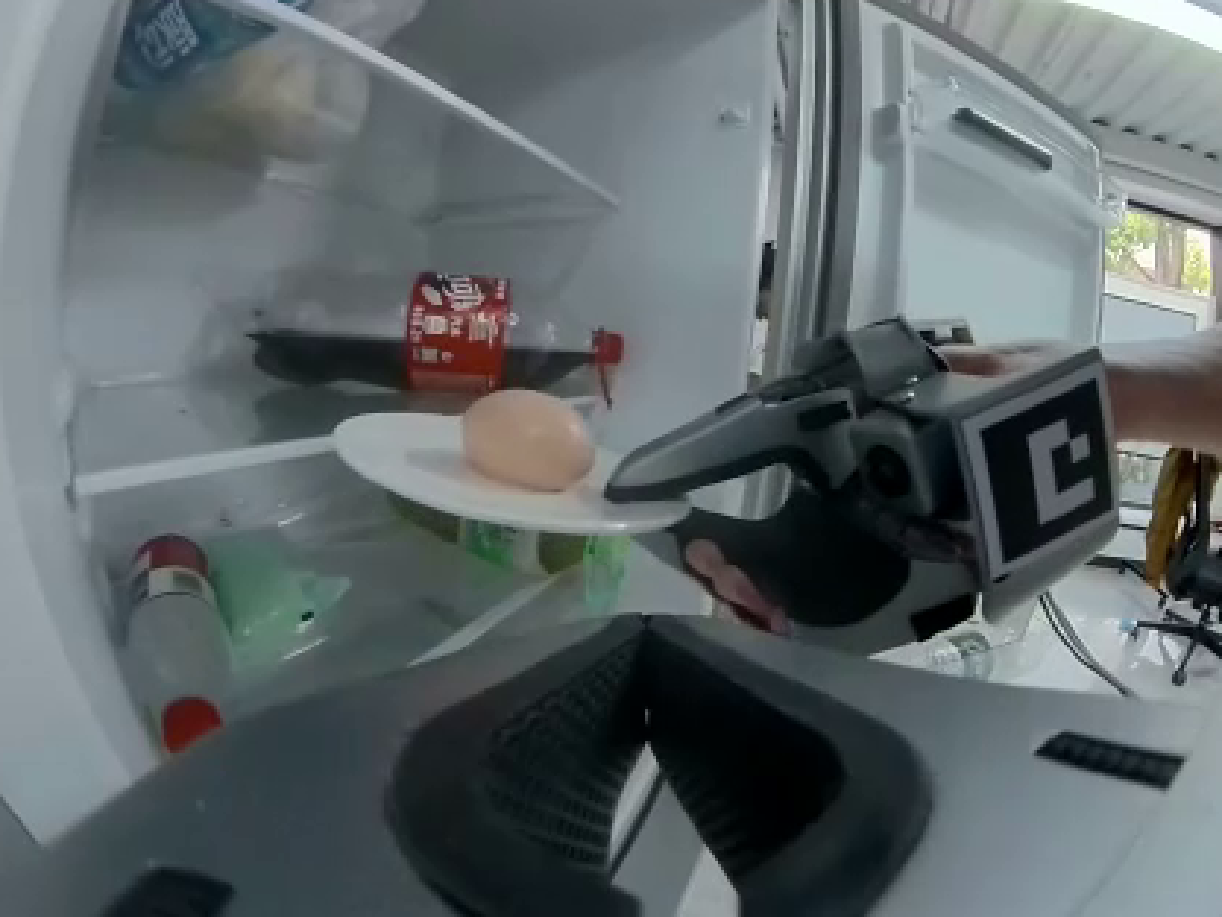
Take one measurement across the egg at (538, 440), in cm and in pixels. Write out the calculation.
True size ≈ 5.5 cm
Endpoints: (462, 431), (596, 448)
Size in the image = √((596 - 462)² + (448 - 431)²) = 135 px
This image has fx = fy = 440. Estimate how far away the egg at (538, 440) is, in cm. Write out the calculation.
Depth = focal length × true size / size in the image = 440 × 5.5 / 135 = 17.9 cm
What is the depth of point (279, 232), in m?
0.35
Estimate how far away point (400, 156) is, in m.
0.46
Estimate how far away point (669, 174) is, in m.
0.40
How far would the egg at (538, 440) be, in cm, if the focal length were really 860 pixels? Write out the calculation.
Depth = focal length × true size / size in the image = 860 × 5.5 / 135 = 35.0 cm
